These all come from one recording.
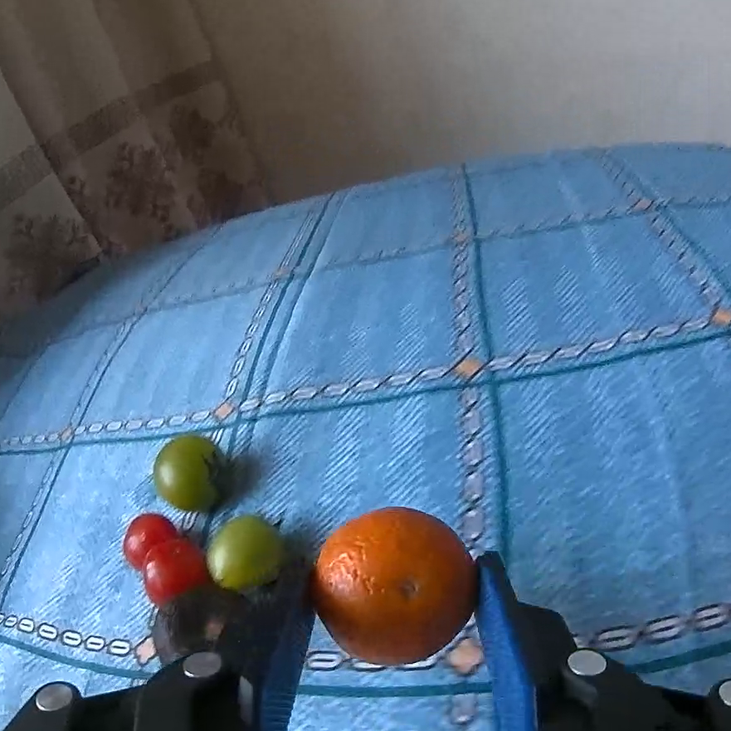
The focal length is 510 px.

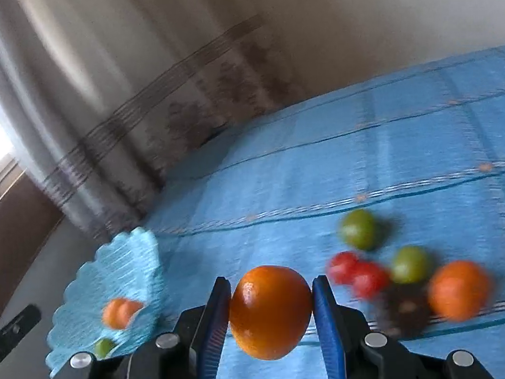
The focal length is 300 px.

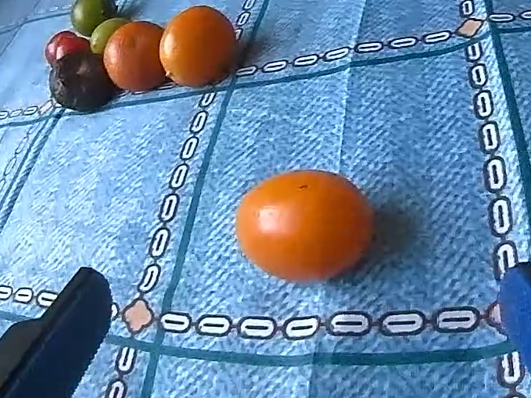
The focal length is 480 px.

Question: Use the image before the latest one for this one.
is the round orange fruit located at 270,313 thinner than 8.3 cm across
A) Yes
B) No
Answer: A) Yes

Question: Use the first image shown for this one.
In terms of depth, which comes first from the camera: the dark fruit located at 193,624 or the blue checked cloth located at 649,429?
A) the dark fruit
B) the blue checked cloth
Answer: A) the dark fruit

